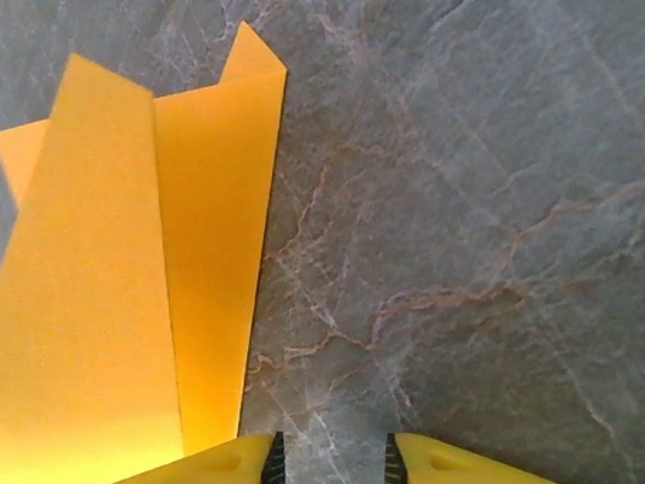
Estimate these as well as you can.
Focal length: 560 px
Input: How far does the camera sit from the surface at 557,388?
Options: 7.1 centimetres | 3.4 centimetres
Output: 7.1 centimetres
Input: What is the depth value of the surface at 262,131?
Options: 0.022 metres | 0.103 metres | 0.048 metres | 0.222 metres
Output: 0.103 metres
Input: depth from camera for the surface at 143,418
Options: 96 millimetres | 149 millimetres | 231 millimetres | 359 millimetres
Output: 96 millimetres
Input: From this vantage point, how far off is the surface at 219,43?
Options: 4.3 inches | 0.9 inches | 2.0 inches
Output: 4.3 inches
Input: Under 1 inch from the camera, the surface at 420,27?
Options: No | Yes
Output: No
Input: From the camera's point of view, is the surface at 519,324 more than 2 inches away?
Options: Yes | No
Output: Yes
